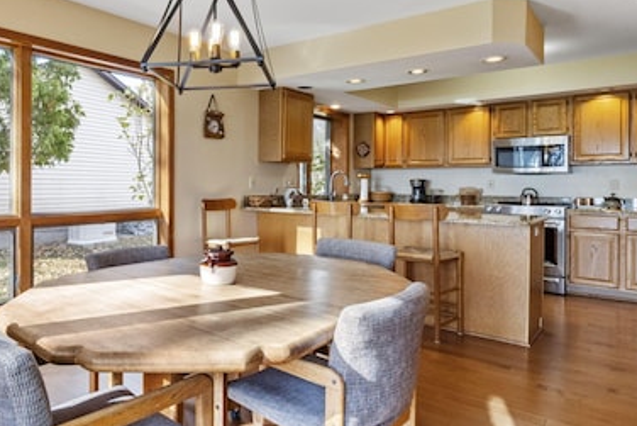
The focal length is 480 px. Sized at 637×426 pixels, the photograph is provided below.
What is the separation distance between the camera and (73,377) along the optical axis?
2.81m

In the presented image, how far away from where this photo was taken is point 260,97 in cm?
506

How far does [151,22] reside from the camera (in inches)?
147

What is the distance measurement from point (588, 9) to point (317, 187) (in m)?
3.58

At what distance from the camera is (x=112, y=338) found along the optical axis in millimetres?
1299

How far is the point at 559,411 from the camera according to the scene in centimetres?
280

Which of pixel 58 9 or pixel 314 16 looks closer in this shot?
pixel 58 9

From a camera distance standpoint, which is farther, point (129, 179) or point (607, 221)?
point (607, 221)

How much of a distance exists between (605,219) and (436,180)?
2037 millimetres

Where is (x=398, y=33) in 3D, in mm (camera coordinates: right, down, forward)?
(593, -1398, 3831)

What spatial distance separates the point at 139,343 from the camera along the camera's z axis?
1.27 m

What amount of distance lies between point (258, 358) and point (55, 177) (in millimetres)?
2692

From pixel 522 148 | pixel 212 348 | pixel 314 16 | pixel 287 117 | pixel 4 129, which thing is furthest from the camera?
pixel 522 148

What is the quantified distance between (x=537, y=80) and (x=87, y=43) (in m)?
4.65

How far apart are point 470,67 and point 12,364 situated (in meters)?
4.11

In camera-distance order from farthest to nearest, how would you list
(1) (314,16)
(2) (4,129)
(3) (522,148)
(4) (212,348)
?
(3) (522,148)
(1) (314,16)
(2) (4,129)
(4) (212,348)

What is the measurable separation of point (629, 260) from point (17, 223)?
18.2 ft

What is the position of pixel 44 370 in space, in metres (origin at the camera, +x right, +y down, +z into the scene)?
(-1.77, 1.02, 2.89)

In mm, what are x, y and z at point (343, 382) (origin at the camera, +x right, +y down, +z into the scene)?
(58, 485, 1441)

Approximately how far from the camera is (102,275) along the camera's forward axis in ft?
7.00

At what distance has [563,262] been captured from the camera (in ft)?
18.3

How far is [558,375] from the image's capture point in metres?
3.30

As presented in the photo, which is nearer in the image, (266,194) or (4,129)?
(4,129)
